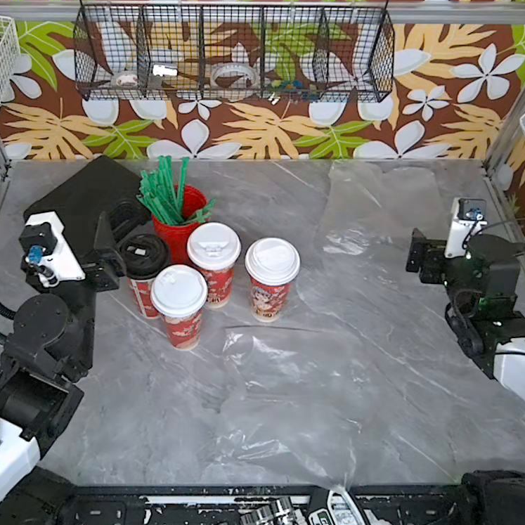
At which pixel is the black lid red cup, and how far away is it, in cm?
(140, 256), 84.9 cm
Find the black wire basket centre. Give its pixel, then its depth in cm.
(272, 41), 97.4 cm
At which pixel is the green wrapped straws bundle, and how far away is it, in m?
(165, 198), 0.970 m
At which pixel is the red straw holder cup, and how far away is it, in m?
(192, 198), 0.981 m
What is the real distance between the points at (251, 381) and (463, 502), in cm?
34.5
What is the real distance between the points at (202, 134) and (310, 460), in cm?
73.3
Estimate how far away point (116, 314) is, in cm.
98.5
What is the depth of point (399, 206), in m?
1.091
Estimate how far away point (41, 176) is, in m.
1.213
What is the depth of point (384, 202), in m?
1.100
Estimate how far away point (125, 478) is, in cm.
80.2
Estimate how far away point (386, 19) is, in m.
0.918
